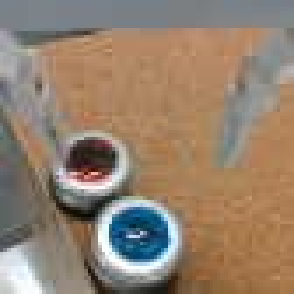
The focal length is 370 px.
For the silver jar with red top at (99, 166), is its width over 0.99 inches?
yes
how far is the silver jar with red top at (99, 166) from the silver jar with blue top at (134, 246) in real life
2.9 inches
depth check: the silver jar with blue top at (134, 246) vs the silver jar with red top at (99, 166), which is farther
the silver jar with red top
